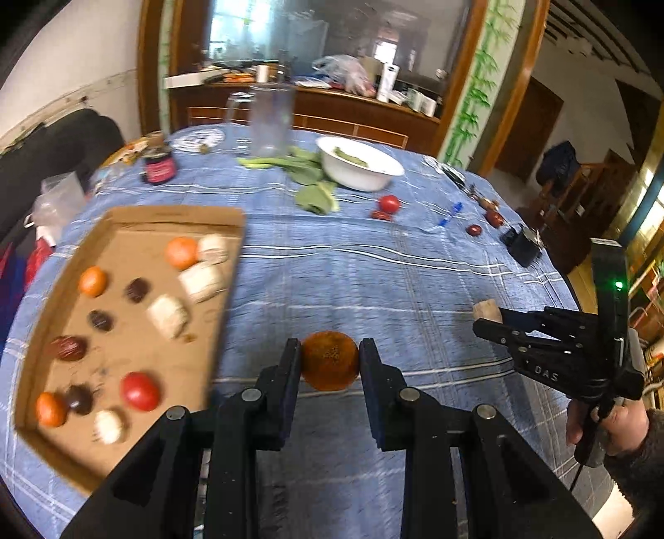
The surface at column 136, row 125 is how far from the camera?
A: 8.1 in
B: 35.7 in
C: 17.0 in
B: 35.7 in
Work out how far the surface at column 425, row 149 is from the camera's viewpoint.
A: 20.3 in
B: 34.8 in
B: 34.8 in
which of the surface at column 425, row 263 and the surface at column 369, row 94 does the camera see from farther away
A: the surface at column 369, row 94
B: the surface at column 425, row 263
A: the surface at column 369, row 94
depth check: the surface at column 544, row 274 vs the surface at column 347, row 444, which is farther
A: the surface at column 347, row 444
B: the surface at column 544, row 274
B: the surface at column 544, row 274
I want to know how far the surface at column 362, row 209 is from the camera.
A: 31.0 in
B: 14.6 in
B: 14.6 in
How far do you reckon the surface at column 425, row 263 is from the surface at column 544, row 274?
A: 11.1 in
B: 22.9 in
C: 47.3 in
A: 11.1 in
